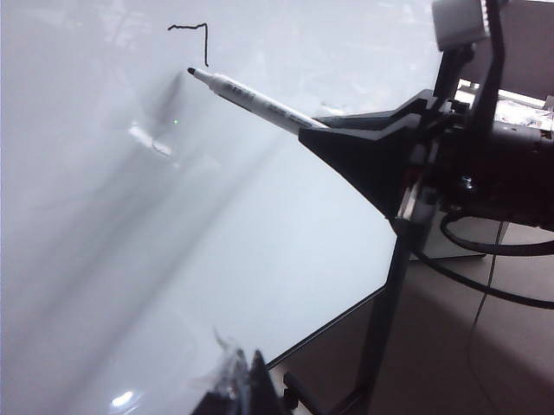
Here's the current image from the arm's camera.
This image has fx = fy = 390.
<question>What's the z-distance of the spot at 262,214 from the camera?</question>
<answer>Around 423 mm.</answer>
<question>Depth of the spot at 181,79 from the viewer?</question>
<answer>Around 298 mm.</answer>
<question>How far is the spot at 181,79 from the spot at 264,42?</question>
<answer>Around 81 mm.</answer>
<question>Please estimate how far the spot at 367,107 lies from the spot at 145,130.</question>
<answer>Around 267 mm.</answer>
